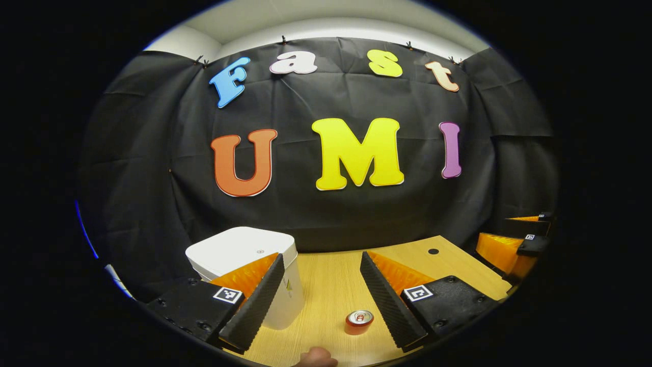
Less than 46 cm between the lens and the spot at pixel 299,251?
no
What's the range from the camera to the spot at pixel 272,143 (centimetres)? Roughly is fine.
57 cm
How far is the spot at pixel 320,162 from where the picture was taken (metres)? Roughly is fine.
0.57 m
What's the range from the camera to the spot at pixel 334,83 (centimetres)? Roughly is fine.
55 cm
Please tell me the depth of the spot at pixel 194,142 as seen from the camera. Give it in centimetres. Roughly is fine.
55 cm
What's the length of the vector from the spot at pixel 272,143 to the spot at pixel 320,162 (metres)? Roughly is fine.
0.20 m
